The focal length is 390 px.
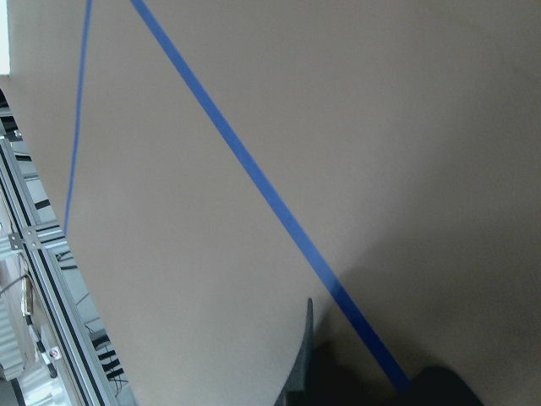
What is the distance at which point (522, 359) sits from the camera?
0.130 metres

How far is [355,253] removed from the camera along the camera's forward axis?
6.87 inches

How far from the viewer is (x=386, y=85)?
0.477ft

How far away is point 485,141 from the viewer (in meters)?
0.124

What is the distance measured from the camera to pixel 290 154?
0.627 ft

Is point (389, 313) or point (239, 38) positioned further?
point (239, 38)

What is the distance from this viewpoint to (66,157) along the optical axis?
1.590ft

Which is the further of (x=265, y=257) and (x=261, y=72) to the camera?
(x=265, y=257)

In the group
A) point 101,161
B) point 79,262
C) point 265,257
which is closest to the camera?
point 265,257

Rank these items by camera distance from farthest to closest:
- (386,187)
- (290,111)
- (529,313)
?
1. (290,111)
2. (386,187)
3. (529,313)

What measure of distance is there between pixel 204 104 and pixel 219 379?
0.680 feet

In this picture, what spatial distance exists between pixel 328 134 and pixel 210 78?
91 millimetres

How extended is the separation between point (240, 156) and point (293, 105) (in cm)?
5.2

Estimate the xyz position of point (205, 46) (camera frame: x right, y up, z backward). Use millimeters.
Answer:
(-37, 88, -222)

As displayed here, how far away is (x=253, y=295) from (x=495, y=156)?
6.41 inches

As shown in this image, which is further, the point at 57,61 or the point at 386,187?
the point at 57,61

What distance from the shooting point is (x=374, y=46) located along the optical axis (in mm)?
146

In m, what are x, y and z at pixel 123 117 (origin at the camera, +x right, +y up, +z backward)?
(-0.123, 0.071, -0.328)

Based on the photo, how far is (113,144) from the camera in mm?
359

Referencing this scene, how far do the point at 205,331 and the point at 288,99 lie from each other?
19.9 cm

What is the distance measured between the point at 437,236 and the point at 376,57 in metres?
0.070

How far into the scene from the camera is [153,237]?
33.7 centimetres

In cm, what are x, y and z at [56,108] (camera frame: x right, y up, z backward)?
(-25.8, 11.2, -46.7)
